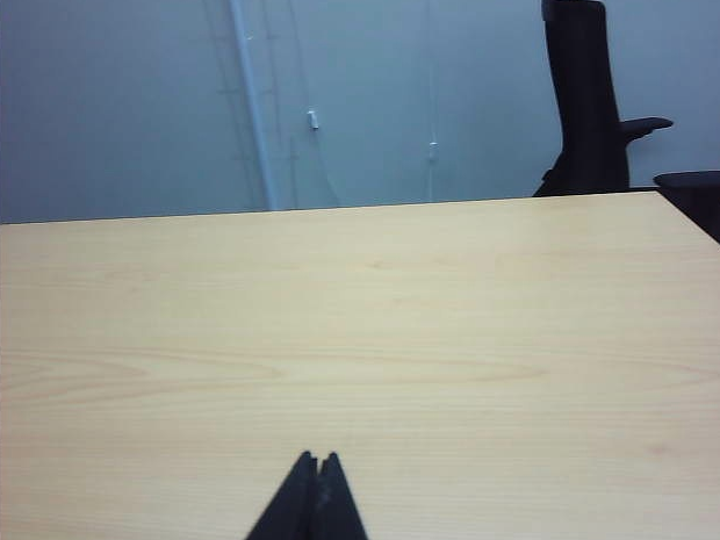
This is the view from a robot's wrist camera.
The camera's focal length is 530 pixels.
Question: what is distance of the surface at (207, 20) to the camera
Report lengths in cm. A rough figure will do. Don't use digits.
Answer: one hundred eighty-five centimetres

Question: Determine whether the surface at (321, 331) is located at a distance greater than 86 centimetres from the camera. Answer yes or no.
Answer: no

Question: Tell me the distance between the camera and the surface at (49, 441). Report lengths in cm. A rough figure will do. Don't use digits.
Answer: thirty-six centimetres

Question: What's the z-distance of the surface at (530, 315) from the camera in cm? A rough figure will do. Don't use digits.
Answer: forty-five centimetres

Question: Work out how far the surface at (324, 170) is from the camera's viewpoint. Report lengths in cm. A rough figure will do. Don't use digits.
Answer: two hundred five centimetres

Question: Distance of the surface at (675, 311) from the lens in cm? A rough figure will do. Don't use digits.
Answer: forty-four centimetres

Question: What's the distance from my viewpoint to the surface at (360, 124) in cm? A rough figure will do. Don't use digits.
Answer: one hundred ninety-five centimetres

